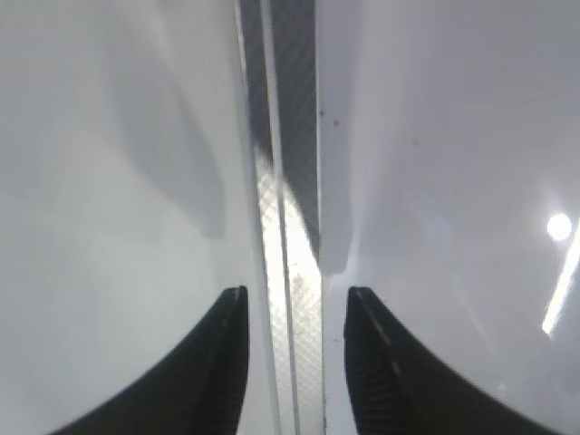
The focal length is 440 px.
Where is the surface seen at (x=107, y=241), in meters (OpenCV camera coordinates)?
(-0.057, 0.011, 0.138)

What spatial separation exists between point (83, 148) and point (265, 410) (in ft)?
0.409

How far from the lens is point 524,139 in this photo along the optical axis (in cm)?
11.5

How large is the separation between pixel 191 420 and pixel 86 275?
3.92 inches

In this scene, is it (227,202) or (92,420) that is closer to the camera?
(92,420)

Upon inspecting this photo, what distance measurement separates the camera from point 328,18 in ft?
0.334

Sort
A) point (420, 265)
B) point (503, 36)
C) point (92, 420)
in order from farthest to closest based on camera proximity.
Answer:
point (420, 265) → point (503, 36) → point (92, 420)

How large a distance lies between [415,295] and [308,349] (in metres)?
0.044

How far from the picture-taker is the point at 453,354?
16.0 centimetres

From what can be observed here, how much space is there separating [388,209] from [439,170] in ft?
0.059

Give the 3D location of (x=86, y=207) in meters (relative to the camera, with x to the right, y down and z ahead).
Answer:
(-0.060, 0.001, 0.131)

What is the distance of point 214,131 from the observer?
0.386 ft

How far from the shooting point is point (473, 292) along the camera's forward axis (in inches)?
5.67

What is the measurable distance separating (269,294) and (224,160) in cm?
5.1

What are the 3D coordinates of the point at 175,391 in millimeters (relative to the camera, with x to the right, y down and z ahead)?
(-18, 29, 71)

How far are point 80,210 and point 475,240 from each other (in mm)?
117

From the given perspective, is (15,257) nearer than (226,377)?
No

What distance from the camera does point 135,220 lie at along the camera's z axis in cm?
13.4

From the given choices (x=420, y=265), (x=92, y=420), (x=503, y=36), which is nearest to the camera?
(x=92, y=420)

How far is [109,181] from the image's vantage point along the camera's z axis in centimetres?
12.6

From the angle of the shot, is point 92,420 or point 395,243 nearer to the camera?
point 92,420

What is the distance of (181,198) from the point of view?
0.424 ft

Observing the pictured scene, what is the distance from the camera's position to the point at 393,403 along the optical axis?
76 millimetres
